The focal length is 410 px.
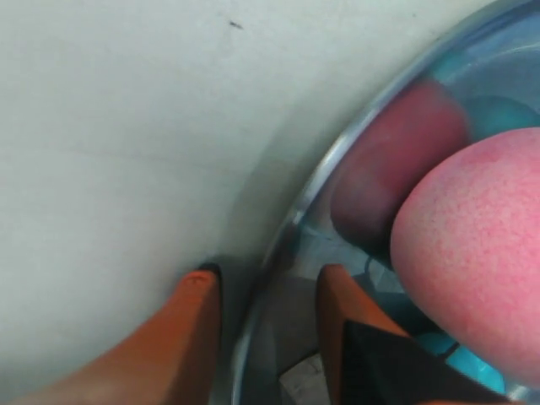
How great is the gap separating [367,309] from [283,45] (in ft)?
0.240

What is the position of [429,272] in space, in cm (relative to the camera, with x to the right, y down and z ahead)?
(4.8, 2.7, 12.6)

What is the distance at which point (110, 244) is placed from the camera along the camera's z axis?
0.112 metres

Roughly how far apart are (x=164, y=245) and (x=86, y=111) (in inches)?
1.66

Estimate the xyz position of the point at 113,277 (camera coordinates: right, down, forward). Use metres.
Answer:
(-0.043, 0.026, 0.115)

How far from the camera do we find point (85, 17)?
0.306 feet

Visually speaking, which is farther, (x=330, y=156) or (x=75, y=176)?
(x=330, y=156)

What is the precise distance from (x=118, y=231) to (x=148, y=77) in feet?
0.136

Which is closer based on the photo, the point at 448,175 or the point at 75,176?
the point at 75,176

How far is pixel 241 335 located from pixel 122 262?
4.4 centimetres

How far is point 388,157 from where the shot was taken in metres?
0.135

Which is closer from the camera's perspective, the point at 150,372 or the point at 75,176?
the point at 150,372

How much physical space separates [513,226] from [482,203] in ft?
0.034

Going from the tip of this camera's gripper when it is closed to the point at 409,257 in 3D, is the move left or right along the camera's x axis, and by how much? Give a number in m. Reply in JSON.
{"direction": "right", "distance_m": 0.043}

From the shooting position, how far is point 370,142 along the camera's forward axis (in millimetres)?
130

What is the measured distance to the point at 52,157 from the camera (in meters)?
0.099

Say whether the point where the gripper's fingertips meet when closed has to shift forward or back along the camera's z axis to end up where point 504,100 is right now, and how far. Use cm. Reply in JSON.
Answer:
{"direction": "forward", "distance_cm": 2.7}

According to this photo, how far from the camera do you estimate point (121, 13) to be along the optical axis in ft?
0.316

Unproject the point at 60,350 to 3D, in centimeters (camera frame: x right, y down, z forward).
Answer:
(-5.7, 4.6, 11.5)

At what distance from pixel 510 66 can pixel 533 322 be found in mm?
85

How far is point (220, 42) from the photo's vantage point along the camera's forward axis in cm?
10.9

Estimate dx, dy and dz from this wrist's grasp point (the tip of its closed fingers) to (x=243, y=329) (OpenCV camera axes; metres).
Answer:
(-0.010, 0.014, 0.012)

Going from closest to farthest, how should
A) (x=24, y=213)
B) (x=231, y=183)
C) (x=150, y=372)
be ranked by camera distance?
(x=150, y=372) → (x=24, y=213) → (x=231, y=183)

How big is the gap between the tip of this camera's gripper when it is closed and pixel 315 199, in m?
0.031

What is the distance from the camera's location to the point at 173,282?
12.4 cm

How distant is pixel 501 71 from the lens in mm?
142

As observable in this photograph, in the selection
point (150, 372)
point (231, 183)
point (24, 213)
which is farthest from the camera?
point (231, 183)
